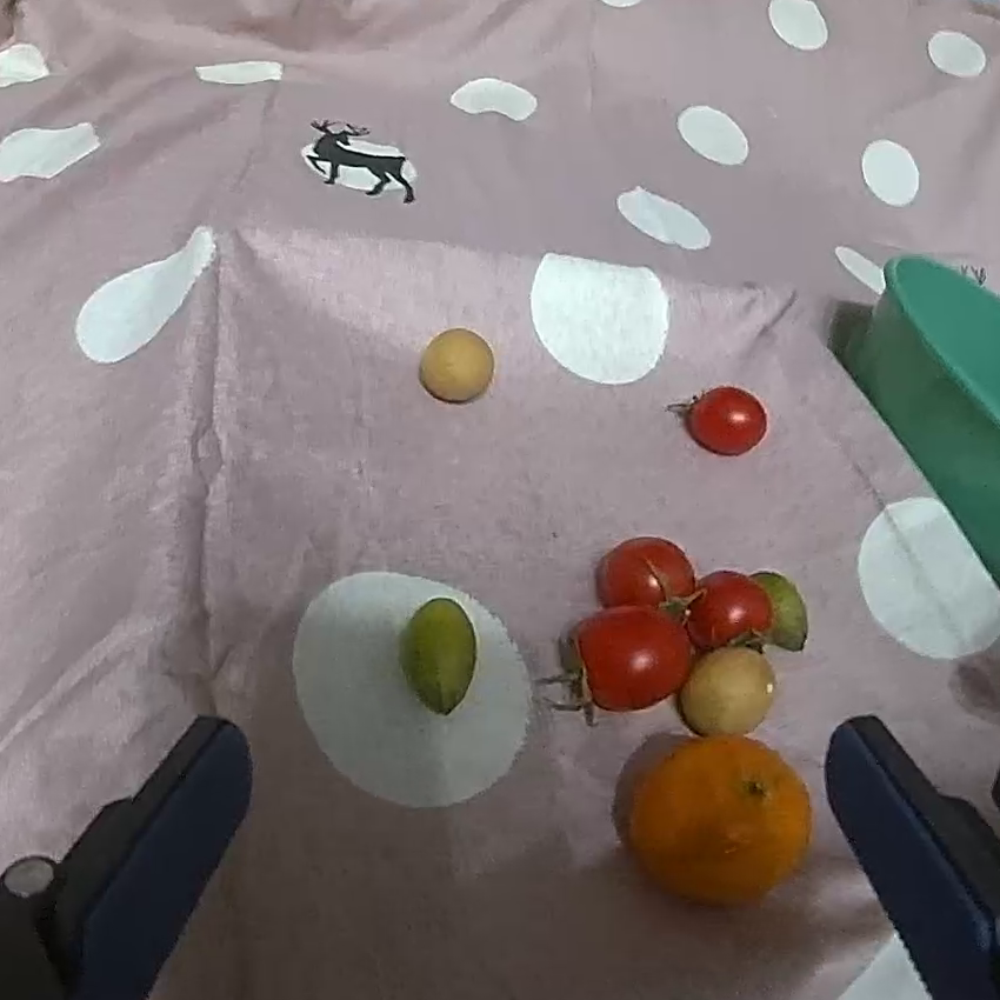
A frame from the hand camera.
The lone tomato is at a depth of 28.3 cm.
The lone green fruit at (441, 657) is approximately 2.0 cm in width.
The real-world width of the lone tomato is close to 3.1 cm.
Between the tan fruit at (455, 366) and the lone green fruit at (441, 657), the one more in the foreground is the lone green fruit.
